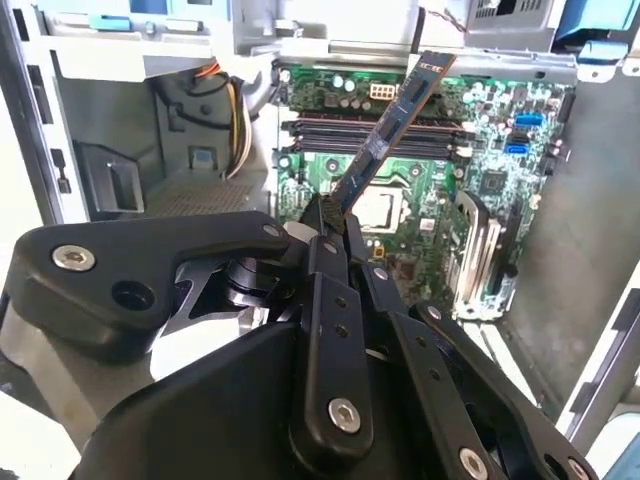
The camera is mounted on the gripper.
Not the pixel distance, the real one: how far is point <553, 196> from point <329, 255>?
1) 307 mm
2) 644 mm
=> 1
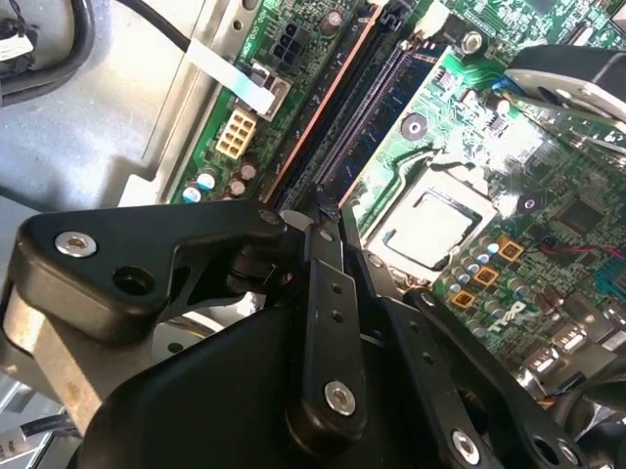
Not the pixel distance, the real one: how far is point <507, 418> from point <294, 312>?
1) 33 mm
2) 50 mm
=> 2
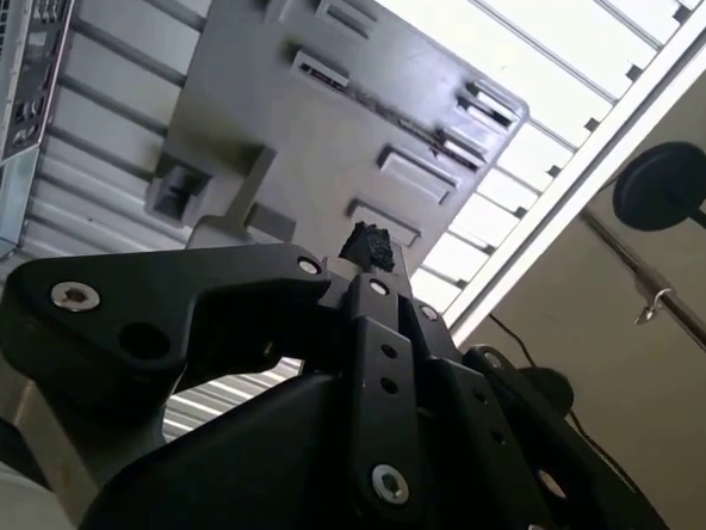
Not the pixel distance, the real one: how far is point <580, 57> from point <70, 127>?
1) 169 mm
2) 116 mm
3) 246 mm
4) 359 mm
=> 4
